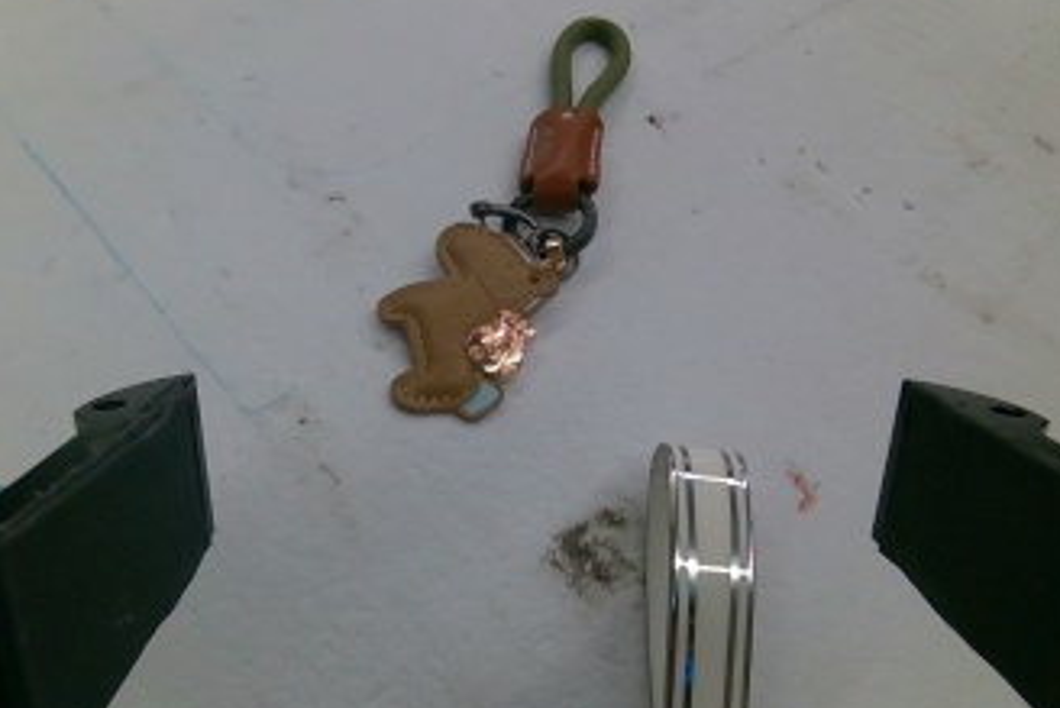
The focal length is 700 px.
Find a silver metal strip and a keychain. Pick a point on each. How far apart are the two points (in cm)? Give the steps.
Silver metal strip: at (699, 580), depth ≈ 13.5 cm
Keychain: at (499, 292), depth ≈ 18.5 cm
Offset in the image plane ≈ 7.1 cm
Depth offset = 18.5 - 13.5 = 5.0 cm
Distance = √(offset in the image plane² + depth offset²) = √(7.1² + 5.0²) = 8.7 cm
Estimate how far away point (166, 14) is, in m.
0.257
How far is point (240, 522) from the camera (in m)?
0.153
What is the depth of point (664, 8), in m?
0.285
